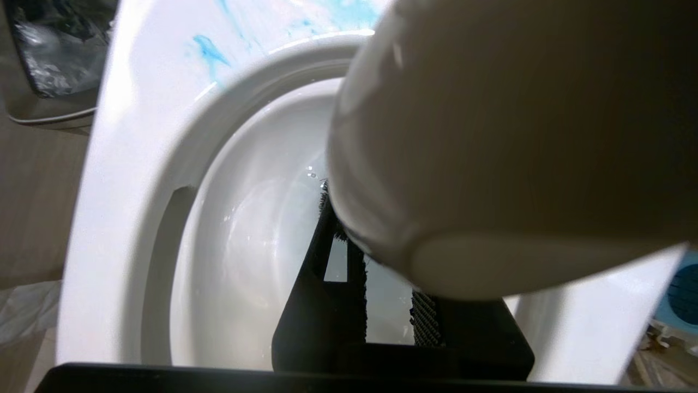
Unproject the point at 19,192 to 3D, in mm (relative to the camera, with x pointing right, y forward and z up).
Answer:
(-499, 524, 7)

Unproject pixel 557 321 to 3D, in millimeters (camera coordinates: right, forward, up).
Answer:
(132, 225, -79)

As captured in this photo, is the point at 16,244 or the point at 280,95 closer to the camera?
the point at 280,95

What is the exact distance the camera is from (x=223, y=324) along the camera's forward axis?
1.060 ft

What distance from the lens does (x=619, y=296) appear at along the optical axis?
0.21m

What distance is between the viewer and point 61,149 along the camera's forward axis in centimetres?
56.1

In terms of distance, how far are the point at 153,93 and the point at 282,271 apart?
213 mm

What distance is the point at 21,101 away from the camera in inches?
13.90

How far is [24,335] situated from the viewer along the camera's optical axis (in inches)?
19.29

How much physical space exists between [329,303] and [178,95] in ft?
0.63

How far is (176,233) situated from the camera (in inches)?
10.59

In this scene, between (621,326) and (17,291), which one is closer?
(621,326)

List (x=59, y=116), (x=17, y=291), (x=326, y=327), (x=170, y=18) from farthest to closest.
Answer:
1. (x=17, y=291)
2. (x=59, y=116)
3. (x=170, y=18)
4. (x=326, y=327)

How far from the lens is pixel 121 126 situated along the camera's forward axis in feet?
0.72

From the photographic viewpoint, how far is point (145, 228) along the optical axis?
231 millimetres

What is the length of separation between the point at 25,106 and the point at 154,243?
25.4 centimetres

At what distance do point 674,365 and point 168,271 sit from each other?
68.5 cm

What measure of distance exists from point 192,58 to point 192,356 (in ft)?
0.77

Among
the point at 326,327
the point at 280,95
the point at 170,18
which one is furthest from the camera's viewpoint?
the point at 280,95

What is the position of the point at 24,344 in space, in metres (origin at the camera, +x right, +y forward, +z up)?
(-0.600, 0.639, -0.269)

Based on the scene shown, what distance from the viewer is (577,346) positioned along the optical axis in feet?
0.71

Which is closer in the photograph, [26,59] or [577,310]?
[577,310]
